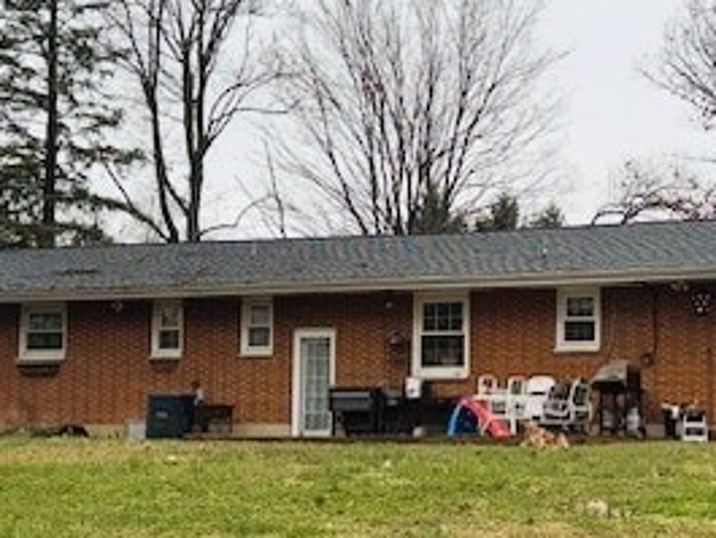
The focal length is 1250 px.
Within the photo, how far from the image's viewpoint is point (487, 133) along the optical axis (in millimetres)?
35542

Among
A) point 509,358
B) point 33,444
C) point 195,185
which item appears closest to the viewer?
point 33,444

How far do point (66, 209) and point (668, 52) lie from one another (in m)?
18.1

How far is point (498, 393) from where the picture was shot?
59.1ft

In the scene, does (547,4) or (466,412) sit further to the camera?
(547,4)

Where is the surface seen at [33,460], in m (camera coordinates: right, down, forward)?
(-3.32, 2.00, 13.28)

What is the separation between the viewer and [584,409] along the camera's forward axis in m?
17.4

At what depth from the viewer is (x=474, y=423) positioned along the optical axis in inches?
701

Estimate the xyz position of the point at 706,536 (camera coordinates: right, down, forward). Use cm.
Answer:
(252, 193, 871)

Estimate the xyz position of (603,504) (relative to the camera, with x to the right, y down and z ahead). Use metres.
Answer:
(2.02, 1.94, 10.05)

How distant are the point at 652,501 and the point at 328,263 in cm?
1110

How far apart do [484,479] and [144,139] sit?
25.7 metres

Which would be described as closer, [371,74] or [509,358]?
[509,358]

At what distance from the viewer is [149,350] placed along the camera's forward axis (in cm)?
2133

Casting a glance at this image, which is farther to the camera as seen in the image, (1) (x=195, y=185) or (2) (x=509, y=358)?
(1) (x=195, y=185)

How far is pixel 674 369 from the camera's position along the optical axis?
17.7 metres

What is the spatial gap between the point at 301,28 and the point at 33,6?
7.21m

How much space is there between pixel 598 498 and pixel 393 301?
9.51m

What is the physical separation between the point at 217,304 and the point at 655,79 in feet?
70.1

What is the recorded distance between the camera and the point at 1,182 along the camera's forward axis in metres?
35.2

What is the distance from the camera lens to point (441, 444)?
1596 centimetres

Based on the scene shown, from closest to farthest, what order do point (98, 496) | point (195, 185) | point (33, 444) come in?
point (98, 496) < point (33, 444) < point (195, 185)

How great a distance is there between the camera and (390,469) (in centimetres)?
1248
